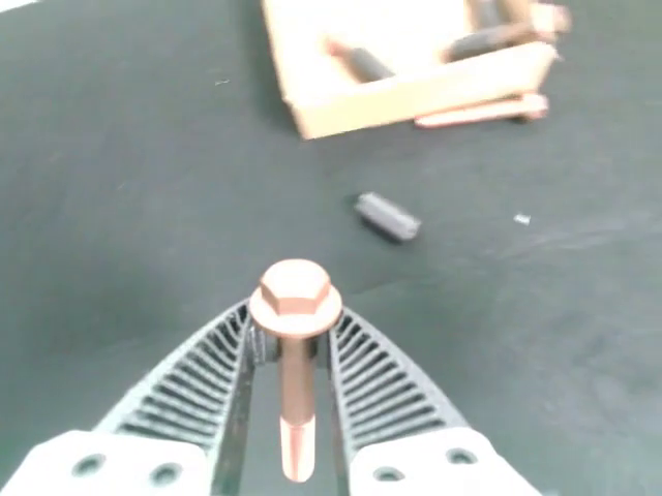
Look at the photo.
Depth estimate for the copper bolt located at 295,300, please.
107 mm
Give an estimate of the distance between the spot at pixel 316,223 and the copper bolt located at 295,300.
190 mm
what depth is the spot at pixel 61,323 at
295 mm
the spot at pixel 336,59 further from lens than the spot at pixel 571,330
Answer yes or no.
Yes
